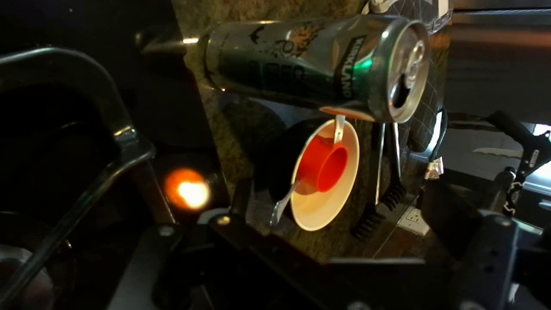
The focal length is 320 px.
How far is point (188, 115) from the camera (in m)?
0.251
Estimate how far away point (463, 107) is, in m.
1.875
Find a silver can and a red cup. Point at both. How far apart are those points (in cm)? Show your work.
Silver can: pixel (339, 66), depth ≈ 16.7 cm
Red cup: pixel (322, 165), depth ≈ 29.9 cm
Offset across the image ≈ 5.7 cm
Depth offset = 29.9 - 16.7 = 13.2 cm
Straight-line distance = √(offset across the image² + depth offset²) = √(5.7² + 13.2²) = 14.4 cm
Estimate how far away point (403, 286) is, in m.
0.085
